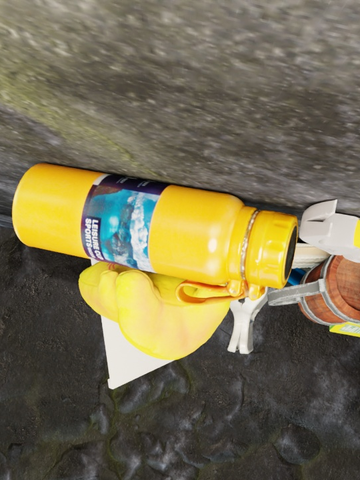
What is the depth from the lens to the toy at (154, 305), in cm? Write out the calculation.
Opposite edges: (78, 279), (211, 336)
Physical size parallel to the image plane ≈ 15.2 cm
Size in pixels = √((211 - 78)² + (336 - 279)²) = 145 px
Focal length ≈ 610 px
Distance = focal length · physical size / size in pixels = 610 · 15.2 / 145 = 63.9 cm
